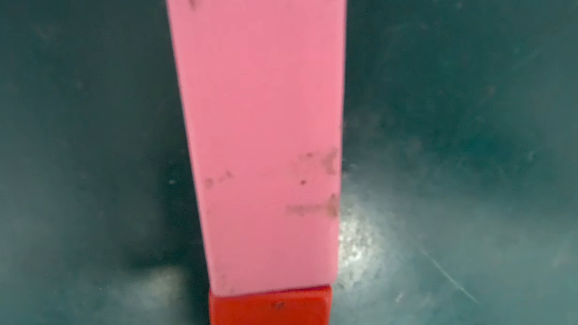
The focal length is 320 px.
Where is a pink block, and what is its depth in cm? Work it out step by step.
Pixel: (281, 166)
Endpoints: (186, 130), (342, 119)
Size in the image = √((342 − 186)² + (130 − 119)²) = 156 px
Physical size ≈ 2.8 cm
Depth = focal length × physical size ÷ size in the image = 320 × 2.8 ÷ 156 = 5.7 cm
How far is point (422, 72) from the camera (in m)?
0.067
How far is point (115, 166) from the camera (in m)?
0.069
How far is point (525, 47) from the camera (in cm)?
6.6
